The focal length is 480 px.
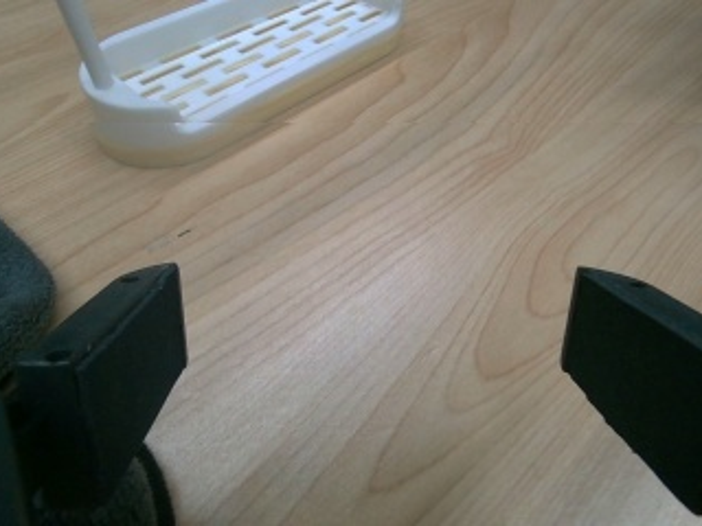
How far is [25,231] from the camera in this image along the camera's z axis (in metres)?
0.168

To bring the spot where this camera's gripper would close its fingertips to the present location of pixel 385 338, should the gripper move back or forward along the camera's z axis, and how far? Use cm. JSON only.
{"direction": "forward", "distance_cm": 3.3}

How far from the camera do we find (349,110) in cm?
21.7

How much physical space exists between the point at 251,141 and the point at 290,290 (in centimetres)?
8.0

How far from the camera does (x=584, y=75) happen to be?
0.782 feet

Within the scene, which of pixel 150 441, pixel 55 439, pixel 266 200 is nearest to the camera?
pixel 55 439

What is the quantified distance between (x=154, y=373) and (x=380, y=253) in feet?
0.324

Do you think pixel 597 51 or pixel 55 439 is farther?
pixel 597 51

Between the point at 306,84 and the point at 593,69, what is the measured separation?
14.5cm

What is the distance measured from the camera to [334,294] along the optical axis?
6.14 inches

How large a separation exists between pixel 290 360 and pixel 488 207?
0.312ft

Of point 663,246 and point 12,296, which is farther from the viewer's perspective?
point 663,246

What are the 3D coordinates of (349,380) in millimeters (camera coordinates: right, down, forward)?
(0, 34, 138)

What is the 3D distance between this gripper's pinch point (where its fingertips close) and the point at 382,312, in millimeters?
40

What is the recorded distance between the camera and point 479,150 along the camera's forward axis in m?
0.202

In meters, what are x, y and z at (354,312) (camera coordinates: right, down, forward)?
(0.001, 0.016, 0.152)

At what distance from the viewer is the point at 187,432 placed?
127 mm

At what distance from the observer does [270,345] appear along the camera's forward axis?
0.144 m

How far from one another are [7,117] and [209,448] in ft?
0.616

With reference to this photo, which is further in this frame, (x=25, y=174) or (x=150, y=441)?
(x=25, y=174)

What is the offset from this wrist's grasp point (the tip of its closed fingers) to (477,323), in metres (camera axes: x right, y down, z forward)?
(0.035, 0.011, 0.037)

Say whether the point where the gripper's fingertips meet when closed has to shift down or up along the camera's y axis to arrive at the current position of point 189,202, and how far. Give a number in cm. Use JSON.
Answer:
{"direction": "up", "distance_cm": 3.1}

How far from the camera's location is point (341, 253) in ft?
0.547

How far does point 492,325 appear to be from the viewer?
0.151m

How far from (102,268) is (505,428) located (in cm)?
13.8

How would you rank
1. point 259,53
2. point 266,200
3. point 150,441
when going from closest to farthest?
1. point 150,441
2. point 266,200
3. point 259,53

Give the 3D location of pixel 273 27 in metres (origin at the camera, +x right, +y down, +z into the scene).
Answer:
(-0.040, -0.120, 0.239)
